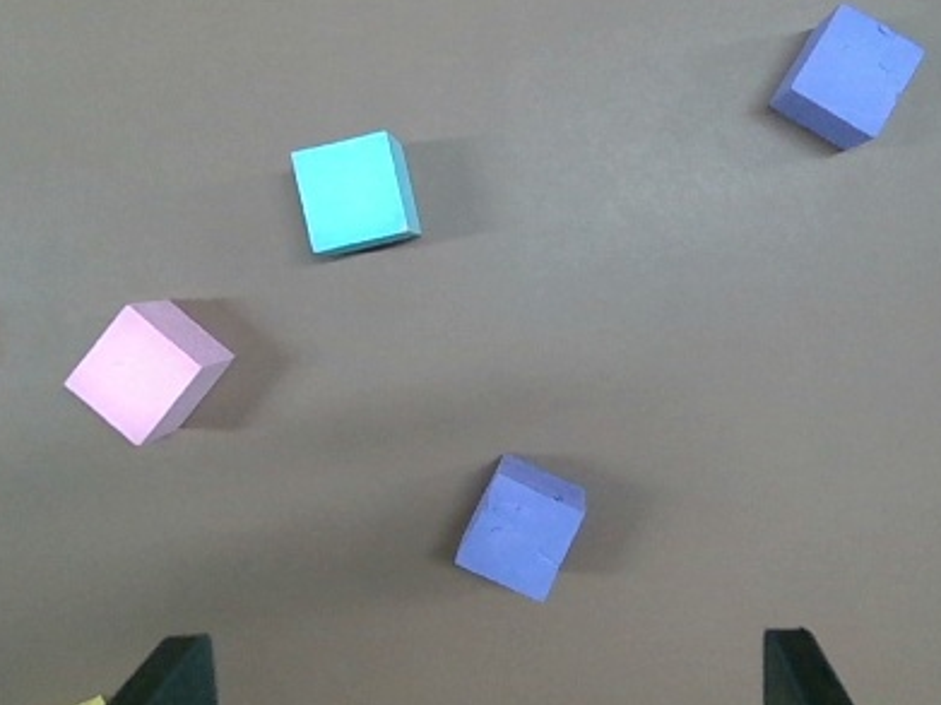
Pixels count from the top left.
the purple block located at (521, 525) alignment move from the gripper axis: left: 0.006 m / down: 0.119 m
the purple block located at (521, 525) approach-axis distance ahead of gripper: 0.386 m
